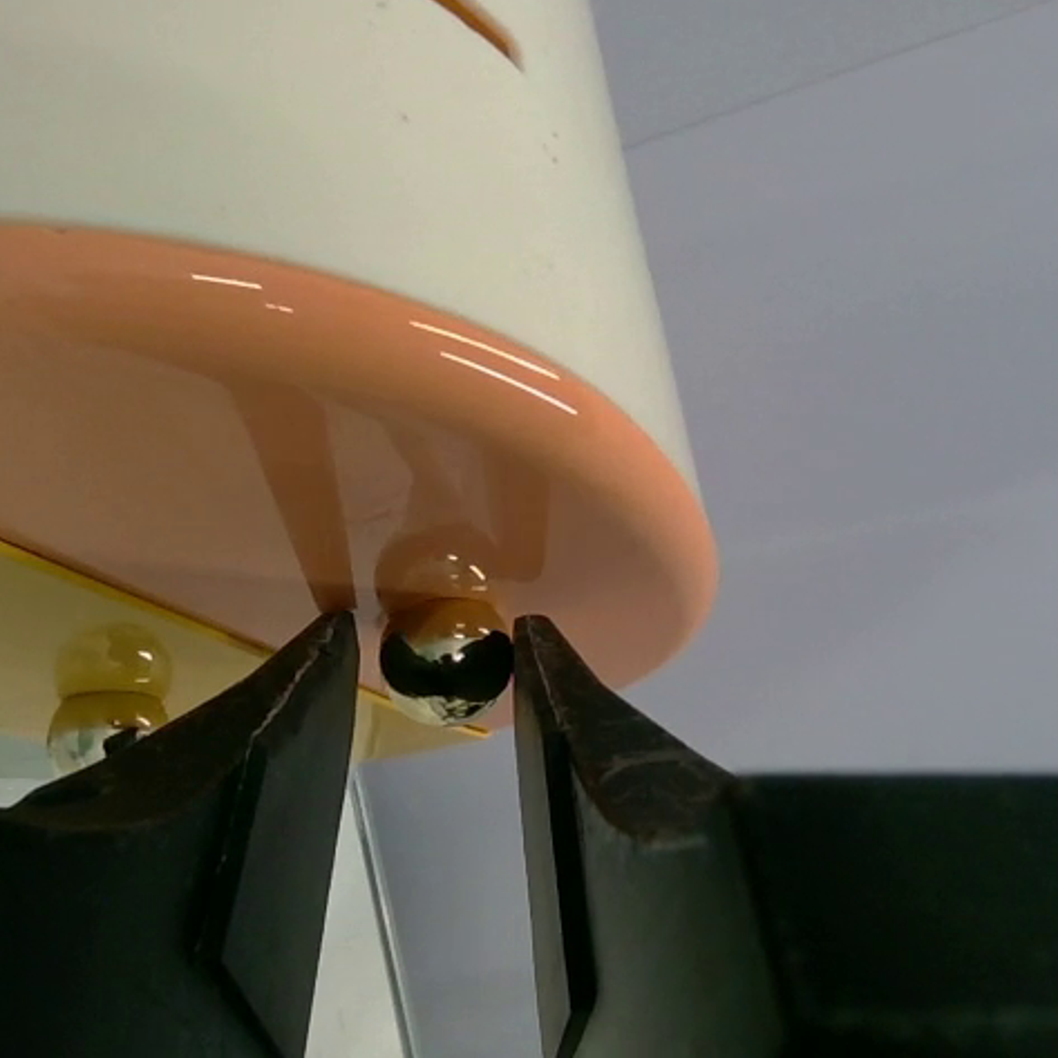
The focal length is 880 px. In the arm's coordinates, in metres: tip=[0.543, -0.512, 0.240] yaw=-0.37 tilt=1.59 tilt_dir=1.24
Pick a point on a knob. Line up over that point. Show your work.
Knob: pixel (446, 658)
Spot straight below the gripper: (430, 628)
Gap right in the image ~ -0.003 m
Gap up in the image ~ -0.009 m
Image right, in the arm's axes = (cos(yaw), sin(yaw)) = (cos(-0.37), sin(-0.37)) = (0.932, -0.362)
Image up, in the arm's axes = (-sin(yaw), cos(yaw)) = (0.362, 0.932)
Move = gap right * image right + gap up * image up = -0.003 * (0.932, -0.362) + (-0.009) * (0.362, 0.932) = (-0.006, -0.007) m
New position = tip + move = (0.543, -0.512) + (-0.006, -0.007) = (0.537, -0.519) m
Length of the move = sqrt((-0.006)**2 + (-0.007)**2) = 0.009 m
Lined up before moving (within 0.02 m)? 0.009 < 0.02, so yes
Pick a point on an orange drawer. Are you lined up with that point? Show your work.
Orange drawer: pixel (211, 410)
Spot straight below the gripper: (430, 628)
Gap right in the image ~ -0.063 m
Gap up in the image ~ -0.010 m (as if seen from straight overhead; perspective puts the point's pixel above the landing spot)
Image right, in the arm's axes = (cos(yaw), sin(yaw)) = (cos(-0.37), sin(-0.37)) = (0.932, -0.362)
Image up, in the arm's axes = (-sin(yaw), cos(yaw)) = (0.362, 0.932)
Move = gap right * image right + gap up * image up = -0.063 * (0.932, -0.362) + (-0.010) * (0.362, 0.932) = (-0.062, 0.013) m
New position = tip + move = (0.543, -0.512) + (-0.062, 0.013) = (0.481, -0.499) m
Length of the move = sqrt((-0.062)**2 + 0.013**2) = 0.063 m
Lined up (within 0.02 m)? 0.063 >= 0.02, so no
